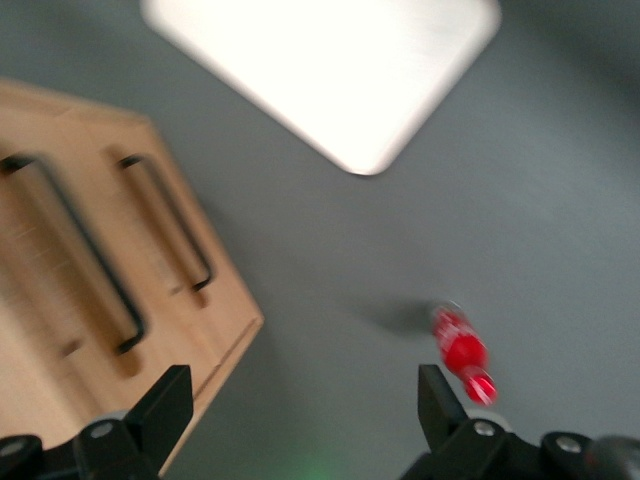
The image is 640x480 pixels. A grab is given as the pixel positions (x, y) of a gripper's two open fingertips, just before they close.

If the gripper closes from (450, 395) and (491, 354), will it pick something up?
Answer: Yes

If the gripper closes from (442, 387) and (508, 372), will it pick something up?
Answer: Yes

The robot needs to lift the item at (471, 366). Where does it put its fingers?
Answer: [[447, 384], [499, 366]]

